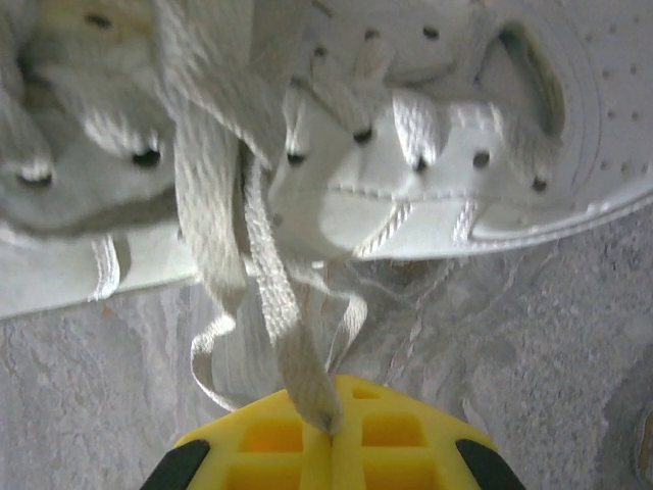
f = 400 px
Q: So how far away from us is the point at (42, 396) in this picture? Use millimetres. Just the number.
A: 159
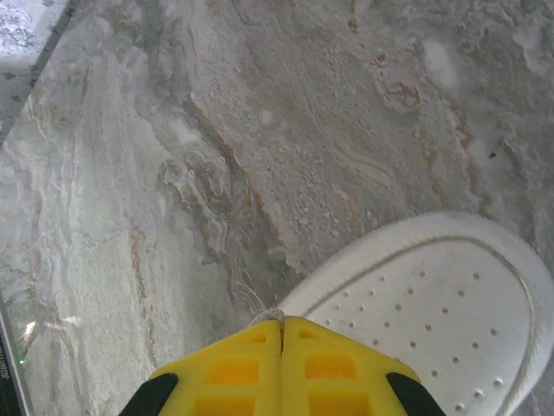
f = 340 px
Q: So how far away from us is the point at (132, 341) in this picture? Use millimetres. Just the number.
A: 276
